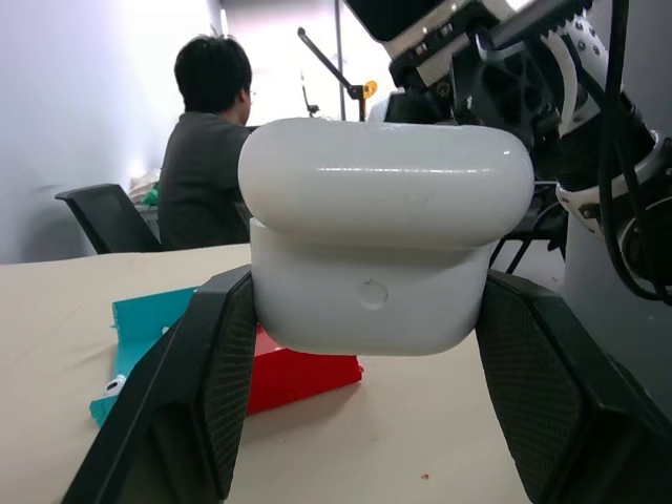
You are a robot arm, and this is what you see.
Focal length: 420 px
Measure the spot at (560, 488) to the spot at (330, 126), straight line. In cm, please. 7.3 centimeters
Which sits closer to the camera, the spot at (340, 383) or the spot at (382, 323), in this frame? the spot at (382, 323)
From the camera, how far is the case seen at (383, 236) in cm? 7.7 centimeters
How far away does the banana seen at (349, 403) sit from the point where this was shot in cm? no banana visible
